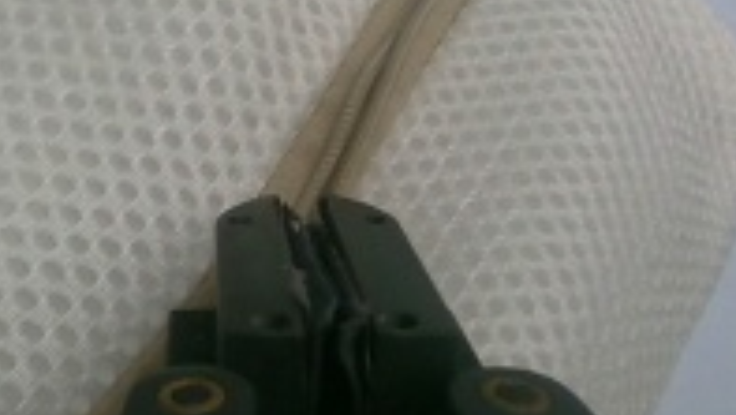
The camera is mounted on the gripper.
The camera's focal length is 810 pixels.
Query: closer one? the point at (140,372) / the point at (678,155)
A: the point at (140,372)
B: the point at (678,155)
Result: A
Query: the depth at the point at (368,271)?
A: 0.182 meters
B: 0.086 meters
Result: B
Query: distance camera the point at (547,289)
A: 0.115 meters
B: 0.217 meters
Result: A
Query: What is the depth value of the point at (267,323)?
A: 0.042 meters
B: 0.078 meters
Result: B
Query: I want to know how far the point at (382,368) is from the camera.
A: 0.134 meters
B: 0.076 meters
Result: B
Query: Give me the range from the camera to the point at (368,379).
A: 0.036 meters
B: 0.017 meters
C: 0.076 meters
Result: C
